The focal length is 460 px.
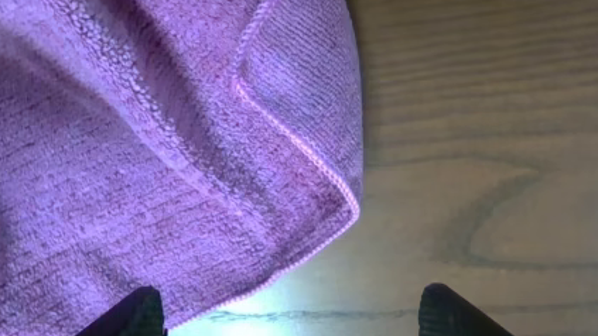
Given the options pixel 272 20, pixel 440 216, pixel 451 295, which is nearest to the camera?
pixel 451 295

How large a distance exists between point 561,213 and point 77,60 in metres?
0.23

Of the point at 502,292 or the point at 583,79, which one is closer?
the point at 583,79

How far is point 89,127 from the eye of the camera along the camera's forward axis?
8.22 inches

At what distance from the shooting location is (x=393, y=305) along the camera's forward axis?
9.26 inches

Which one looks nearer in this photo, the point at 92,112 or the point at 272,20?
the point at 272,20

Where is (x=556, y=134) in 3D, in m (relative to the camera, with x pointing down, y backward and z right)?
(-0.016, -0.216, 0.120)

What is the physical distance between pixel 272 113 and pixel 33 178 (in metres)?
0.12

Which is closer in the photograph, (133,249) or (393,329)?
(133,249)

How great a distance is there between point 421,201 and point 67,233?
0.17 meters

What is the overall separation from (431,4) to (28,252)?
0.22m

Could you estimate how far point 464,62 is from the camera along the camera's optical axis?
0.679 feet

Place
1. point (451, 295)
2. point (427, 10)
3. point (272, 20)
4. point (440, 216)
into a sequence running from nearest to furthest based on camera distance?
point (451, 295)
point (272, 20)
point (427, 10)
point (440, 216)

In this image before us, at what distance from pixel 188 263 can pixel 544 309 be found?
18.0 centimetres

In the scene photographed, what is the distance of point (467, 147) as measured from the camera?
0.710 feet

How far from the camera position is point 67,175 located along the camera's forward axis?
211 millimetres

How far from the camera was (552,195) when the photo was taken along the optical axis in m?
0.22

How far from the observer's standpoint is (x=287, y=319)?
0.24m

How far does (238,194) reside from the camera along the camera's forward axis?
20.6 centimetres

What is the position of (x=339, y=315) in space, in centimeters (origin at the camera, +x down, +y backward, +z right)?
(7.5, -23.6, 2.1)

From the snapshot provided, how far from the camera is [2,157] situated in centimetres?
20.8

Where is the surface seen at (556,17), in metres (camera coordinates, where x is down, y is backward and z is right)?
(-0.067, -0.203, 0.114)

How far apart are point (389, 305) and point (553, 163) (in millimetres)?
105
